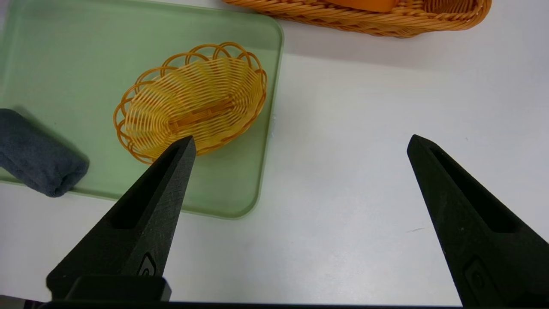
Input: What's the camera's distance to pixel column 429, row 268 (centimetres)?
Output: 33.6cm
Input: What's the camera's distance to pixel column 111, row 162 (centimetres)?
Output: 36.4cm
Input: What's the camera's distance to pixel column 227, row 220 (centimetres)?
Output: 35.2cm
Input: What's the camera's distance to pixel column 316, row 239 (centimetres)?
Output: 34.5cm
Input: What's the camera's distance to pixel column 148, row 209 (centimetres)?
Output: 7.8cm
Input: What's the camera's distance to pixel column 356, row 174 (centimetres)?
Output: 35.3cm
